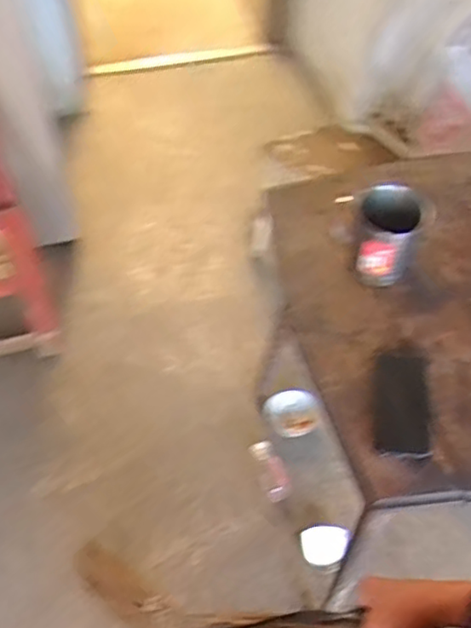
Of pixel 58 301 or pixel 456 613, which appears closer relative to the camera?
pixel 456 613

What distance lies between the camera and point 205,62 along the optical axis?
258.5cm

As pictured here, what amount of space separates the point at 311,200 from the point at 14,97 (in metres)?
0.851

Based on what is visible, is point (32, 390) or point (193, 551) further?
point (32, 390)

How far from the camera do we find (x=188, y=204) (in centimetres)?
216.7

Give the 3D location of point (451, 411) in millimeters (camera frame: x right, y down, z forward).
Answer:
(291, 132, 847)

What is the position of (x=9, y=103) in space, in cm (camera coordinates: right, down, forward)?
(-51.4, -46.0, 160.5)

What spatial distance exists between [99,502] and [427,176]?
95.8cm

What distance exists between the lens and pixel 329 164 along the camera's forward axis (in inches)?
69.72

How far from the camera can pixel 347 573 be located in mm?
1075

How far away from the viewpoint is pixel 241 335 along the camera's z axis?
174.0 cm

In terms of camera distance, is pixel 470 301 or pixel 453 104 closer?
pixel 470 301

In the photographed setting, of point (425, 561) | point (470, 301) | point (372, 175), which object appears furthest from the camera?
point (425, 561)

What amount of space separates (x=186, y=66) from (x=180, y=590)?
1.925m

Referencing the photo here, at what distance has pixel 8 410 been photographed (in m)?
1.582

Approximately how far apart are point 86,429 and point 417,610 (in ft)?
3.863

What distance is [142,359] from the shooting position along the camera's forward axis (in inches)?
68.51

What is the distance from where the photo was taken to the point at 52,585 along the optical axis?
1327 millimetres

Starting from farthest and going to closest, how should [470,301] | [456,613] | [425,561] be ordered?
[425,561]
[470,301]
[456,613]

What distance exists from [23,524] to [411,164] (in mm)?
1101

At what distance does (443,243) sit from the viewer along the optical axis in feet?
3.480

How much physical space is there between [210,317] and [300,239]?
78.8cm

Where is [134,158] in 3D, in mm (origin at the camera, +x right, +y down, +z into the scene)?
(-333, -494, 2295)
